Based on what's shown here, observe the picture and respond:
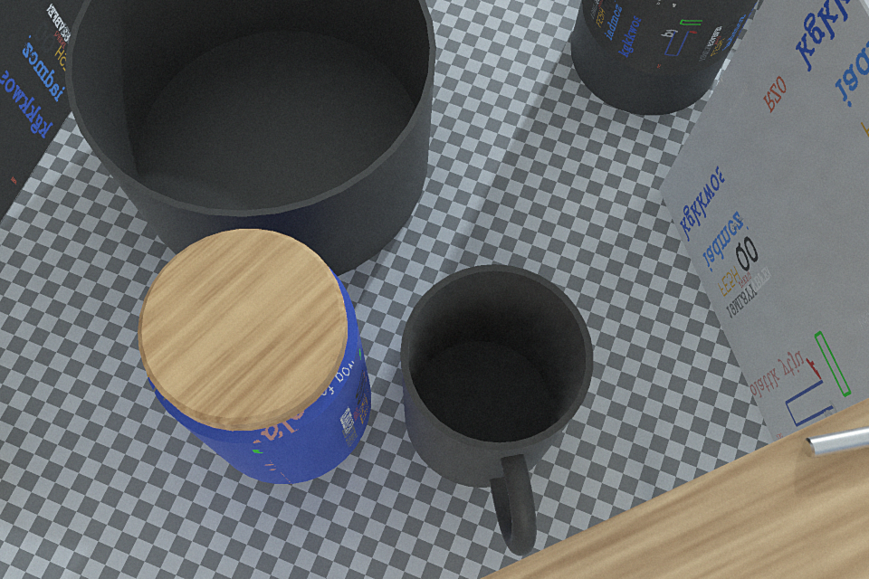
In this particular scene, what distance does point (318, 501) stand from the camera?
42.7 centimetres

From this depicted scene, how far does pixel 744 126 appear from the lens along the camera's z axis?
381mm

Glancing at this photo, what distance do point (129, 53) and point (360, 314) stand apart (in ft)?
0.597

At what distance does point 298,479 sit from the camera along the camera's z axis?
41.6cm

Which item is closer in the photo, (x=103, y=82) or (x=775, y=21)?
(x=775, y=21)

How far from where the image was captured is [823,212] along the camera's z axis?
34.2cm

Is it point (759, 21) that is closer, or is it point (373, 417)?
point (759, 21)

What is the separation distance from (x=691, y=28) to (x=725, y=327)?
0.152 m

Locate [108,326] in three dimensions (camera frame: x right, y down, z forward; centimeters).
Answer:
(-17.0, 1.9, 45.7)

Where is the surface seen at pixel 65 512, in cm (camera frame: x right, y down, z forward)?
(-17.8, 10.8, 42.3)

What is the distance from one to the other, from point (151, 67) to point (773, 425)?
0.378m

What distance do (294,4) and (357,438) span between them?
0.248 m

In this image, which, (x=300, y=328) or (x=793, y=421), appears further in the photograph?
(x=793, y=421)

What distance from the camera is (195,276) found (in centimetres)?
32.7

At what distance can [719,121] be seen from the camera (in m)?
0.401

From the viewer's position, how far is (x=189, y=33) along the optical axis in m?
0.492

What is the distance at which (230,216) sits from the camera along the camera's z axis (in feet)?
1.234
